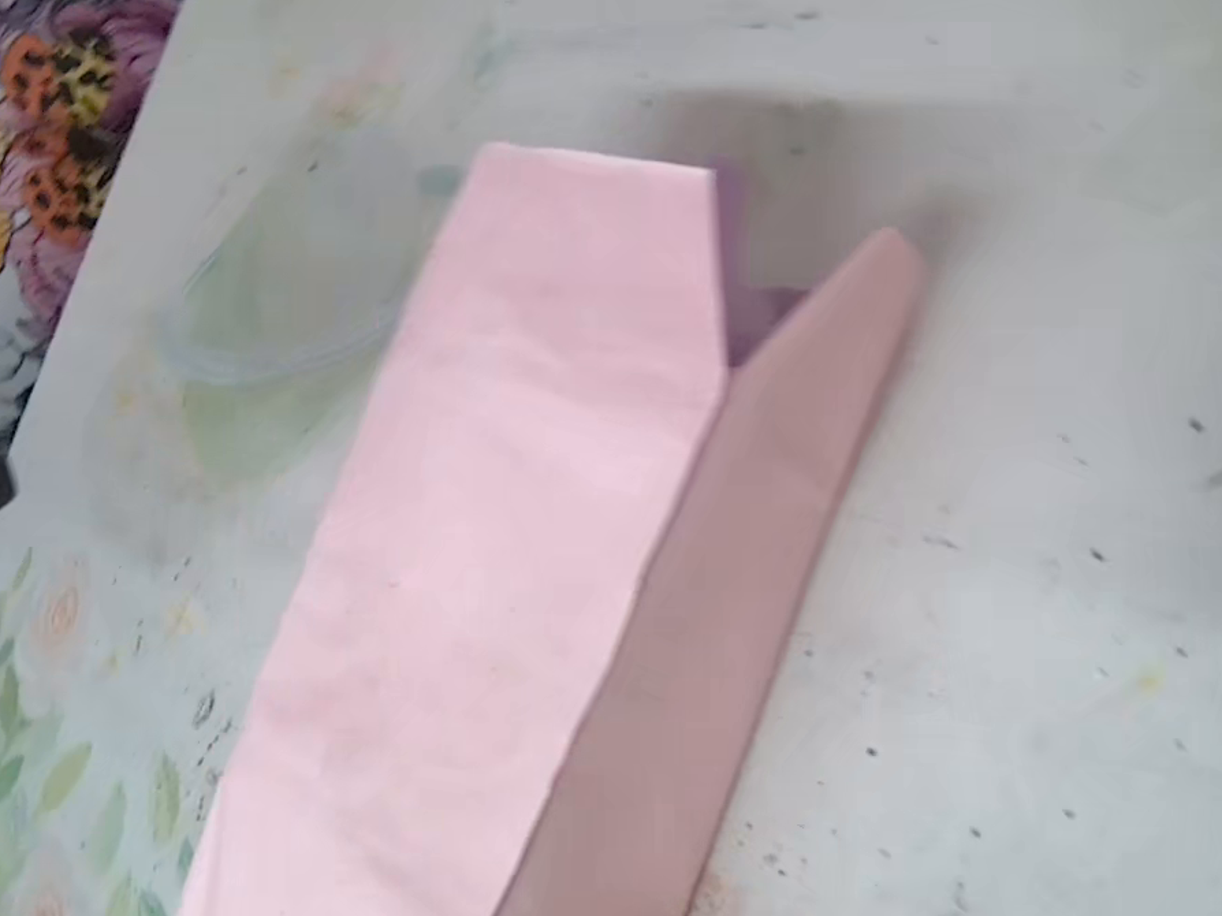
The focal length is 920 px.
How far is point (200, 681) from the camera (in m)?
0.466
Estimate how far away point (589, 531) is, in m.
0.234
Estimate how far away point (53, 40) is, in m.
0.699
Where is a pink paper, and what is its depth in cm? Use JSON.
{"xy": [536, 624], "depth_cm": 23.8}
